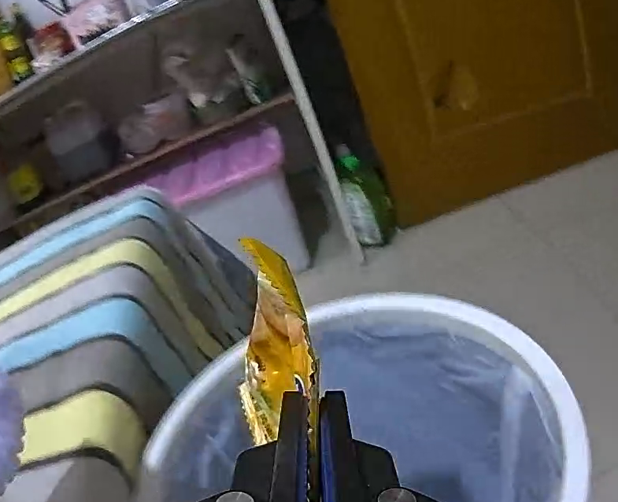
**Question:** Would you say the yellow snack bag at (278, 348) lies more than 0.3 m from where the camera is? Yes or no?
**Answer:** no

**Question:** I'm checking: the bin at (563, 388) further than 0.27 m from the camera? Yes or no?
**Answer:** no

**Question:** Give the 3D distance separating the point at (301, 271) and the point at (353, 79). Answer in m. No need to be exact. Digits only.
**Answer:** 0.5

